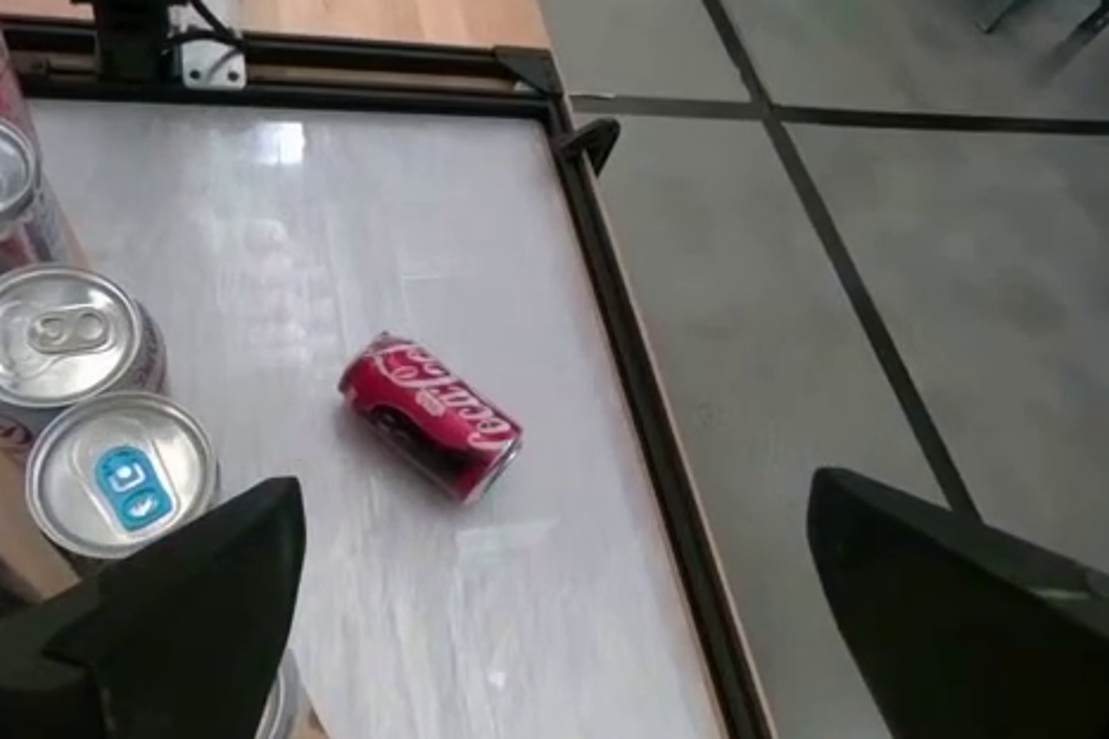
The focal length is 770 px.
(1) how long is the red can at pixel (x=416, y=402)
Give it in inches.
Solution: 4.7 in.
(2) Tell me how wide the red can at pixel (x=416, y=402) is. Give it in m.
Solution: 0.062 m.
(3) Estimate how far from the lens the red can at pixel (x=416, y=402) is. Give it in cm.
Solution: 50.0 cm.
